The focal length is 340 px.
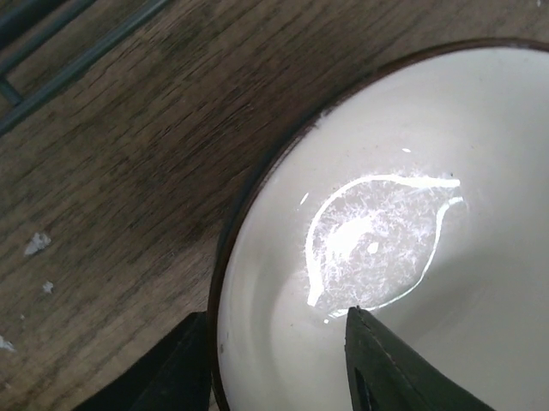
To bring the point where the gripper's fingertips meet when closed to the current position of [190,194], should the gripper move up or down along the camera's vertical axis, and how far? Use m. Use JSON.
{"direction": "up", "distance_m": 0.040}

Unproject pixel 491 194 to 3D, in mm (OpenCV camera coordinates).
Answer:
(72, -5, 112)

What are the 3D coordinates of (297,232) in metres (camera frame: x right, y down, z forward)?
(0.006, 0.008, 0.113)

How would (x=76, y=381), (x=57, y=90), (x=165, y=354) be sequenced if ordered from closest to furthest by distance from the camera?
1. (x=165, y=354)
2. (x=57, y=90)
3. (x=76, y=381)

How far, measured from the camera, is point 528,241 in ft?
0.38

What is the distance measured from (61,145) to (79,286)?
5.1 cm

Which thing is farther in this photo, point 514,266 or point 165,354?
point 514,266

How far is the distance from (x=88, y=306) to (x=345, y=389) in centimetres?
9.8

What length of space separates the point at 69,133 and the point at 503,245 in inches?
6.11

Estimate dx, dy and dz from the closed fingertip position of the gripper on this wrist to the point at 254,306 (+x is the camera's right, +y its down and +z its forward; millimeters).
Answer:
(-8, -5, 8)

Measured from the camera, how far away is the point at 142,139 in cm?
11.4

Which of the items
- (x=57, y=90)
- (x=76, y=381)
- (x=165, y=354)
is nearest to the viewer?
(x=165, y=354)

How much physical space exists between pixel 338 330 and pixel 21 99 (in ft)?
0.44

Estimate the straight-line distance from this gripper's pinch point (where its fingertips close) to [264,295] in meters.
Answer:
0.01

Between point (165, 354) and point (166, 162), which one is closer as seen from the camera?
point (165, 354)

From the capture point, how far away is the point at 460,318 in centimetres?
12.7

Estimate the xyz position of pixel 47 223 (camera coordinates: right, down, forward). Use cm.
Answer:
(-8.0, 0.5, 11.6)

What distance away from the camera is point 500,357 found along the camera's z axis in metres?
0.12

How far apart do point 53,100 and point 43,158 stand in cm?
2.0

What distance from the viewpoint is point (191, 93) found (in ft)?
0.37

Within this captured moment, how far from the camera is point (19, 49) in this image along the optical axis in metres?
0.10

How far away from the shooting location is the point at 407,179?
114mm

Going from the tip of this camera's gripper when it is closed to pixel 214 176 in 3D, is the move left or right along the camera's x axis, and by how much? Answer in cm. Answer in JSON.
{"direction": "left", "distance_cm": 2.3}

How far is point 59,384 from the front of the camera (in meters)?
0.13

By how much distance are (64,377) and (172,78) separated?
119 millimetres

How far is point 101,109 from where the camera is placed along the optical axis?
111 millimetres
